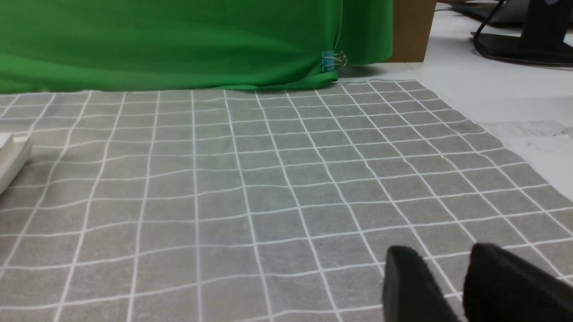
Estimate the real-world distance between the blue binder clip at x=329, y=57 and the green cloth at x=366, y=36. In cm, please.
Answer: 6.9
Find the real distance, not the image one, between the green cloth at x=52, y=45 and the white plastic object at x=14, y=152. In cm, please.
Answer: 22.2
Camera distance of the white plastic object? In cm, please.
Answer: 37.9
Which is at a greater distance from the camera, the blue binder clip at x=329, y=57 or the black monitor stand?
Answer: black monitor stand
